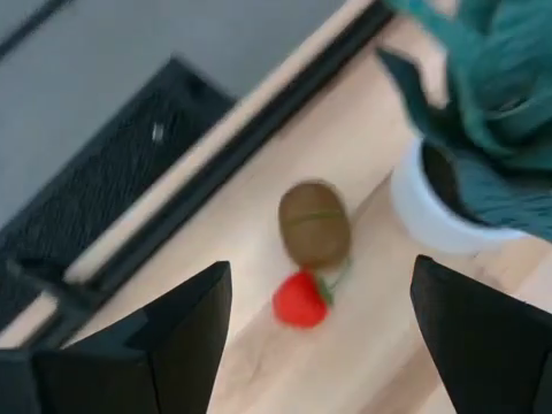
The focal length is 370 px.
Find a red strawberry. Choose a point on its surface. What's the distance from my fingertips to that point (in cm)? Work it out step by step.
Where the fingertips would meet: at (318, 275), depth ≈ 11.0 cm
Red strawberry: at (303, 301), depth ≈ 25.6 cm
Ahead = object depth − fingertip depth = 25.6 − 11.0 = 14.6 cm
Right of the fingertips ≈ 0.3 cm
Down from the fingertips ≈ 4.4 cm
Total distance = √(ahead² + right² + down²) = √(14.6² + 0.3² + 4.4²) = 15.3 cm
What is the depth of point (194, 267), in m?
0.30
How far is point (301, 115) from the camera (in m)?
0.33
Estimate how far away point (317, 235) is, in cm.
25.7
